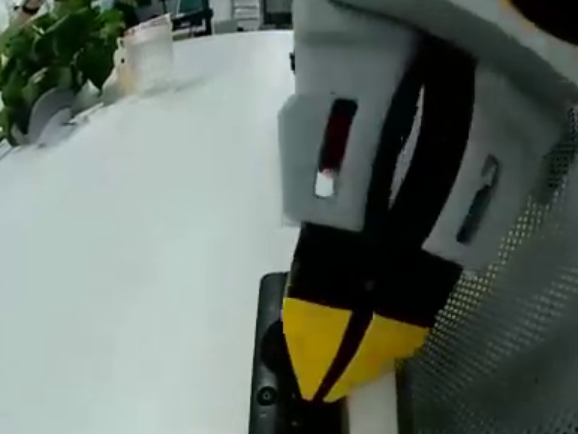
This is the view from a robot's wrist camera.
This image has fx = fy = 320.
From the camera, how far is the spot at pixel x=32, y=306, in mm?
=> 169 millimeters or so.
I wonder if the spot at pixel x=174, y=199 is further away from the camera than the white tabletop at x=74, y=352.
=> Yes
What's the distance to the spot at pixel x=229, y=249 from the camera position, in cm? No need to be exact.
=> I'd say 20 centimeters.
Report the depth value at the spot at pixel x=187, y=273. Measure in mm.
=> 187 millimeters, roughly.
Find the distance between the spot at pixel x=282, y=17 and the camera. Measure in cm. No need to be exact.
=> Close to 503 centimeters.
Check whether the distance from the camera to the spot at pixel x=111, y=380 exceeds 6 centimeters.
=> Yes
